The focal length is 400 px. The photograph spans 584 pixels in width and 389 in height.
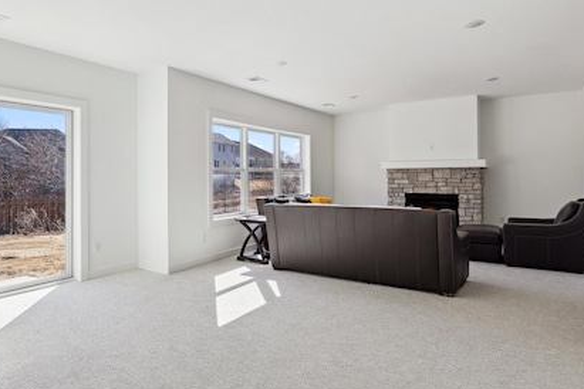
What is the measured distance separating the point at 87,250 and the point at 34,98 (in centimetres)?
170

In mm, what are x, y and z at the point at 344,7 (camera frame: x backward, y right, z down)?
(-3080, 407, -1471)

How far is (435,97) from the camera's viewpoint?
265 inches

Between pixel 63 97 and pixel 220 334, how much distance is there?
10.0 ft

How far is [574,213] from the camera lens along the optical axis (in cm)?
484

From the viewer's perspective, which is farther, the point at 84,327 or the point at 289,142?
the point at 289,142

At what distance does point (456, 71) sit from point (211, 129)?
10.8 ft

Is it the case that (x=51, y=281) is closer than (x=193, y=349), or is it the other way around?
(x=193, y=349)

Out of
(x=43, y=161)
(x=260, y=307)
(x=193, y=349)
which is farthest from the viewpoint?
(x=43, y=161)

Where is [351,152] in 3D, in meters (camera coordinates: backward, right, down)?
(-8.41, 1.24, -0.89)

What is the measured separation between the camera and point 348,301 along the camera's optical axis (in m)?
3.67

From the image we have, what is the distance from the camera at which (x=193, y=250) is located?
5.06 metres

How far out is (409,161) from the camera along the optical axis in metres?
7.31

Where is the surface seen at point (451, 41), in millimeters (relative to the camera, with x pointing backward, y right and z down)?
(-3942, 1567, -1517)

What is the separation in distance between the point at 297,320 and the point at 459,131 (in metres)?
4.98

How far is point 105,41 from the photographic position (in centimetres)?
370

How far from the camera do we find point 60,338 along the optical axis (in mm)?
2824

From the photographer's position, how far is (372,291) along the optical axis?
3982 millimetres

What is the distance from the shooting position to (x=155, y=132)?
15.5 ft

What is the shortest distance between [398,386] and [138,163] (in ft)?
12.9

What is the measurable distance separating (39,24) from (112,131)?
1.53 meters

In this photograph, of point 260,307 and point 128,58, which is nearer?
point 260,307

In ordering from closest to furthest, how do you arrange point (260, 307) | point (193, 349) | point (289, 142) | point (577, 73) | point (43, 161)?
point (193, 349) → point (260, 307) → point (43, 161) → point (577, 73) → point (289, 142)
